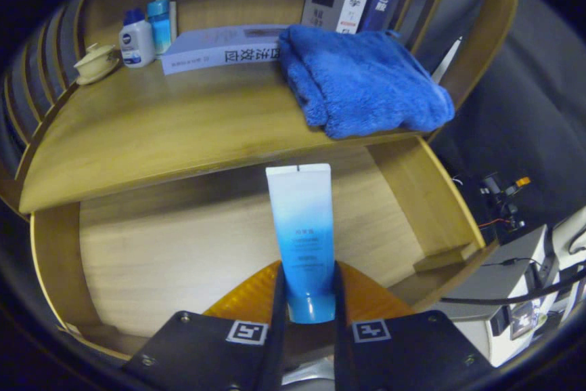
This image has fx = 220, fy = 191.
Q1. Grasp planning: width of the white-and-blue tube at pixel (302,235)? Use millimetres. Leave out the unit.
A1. 33

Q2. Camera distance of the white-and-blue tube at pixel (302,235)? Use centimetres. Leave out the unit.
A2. 12.7

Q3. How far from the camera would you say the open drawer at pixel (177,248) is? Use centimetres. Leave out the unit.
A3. 21.8

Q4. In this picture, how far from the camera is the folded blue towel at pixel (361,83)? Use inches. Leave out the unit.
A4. 6.5

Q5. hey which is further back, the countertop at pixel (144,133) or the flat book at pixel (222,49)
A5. flat book

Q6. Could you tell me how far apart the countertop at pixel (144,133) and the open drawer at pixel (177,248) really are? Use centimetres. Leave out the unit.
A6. 15.4

